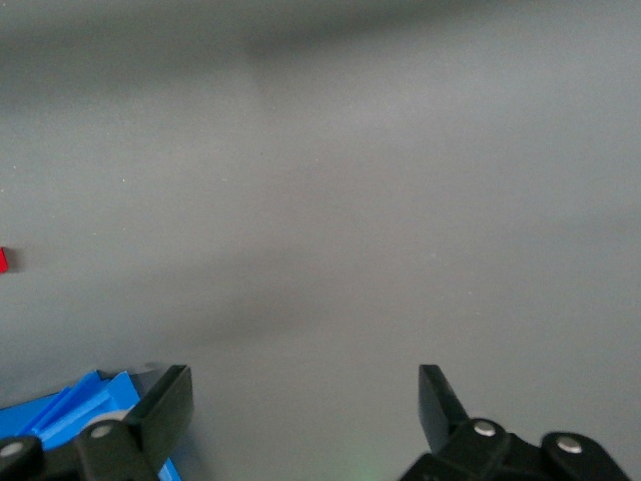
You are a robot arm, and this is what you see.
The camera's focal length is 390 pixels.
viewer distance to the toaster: toaster not visible
3D dist the spot at x=295, y=283 to the spot at x=20, y=451: 48.6 cm
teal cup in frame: no
estimated depth of the red cube: 55.6 cm
point-to-point distance the spot at x=439, y=104–the spot at x=60, y=36: 49.8 cm
